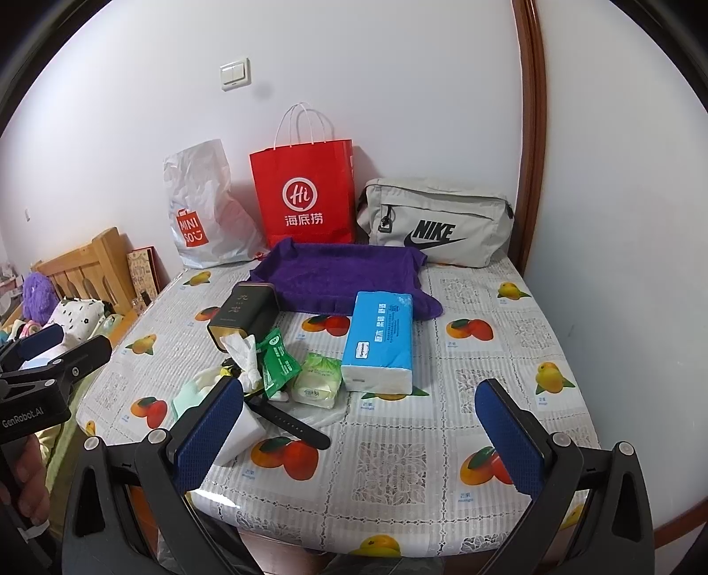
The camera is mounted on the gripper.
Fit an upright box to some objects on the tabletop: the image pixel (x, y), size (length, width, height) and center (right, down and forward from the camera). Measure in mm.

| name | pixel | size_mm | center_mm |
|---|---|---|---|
| blue tissue package | [377, 358] | [143, 87, 60] | [40, 79, 382] |

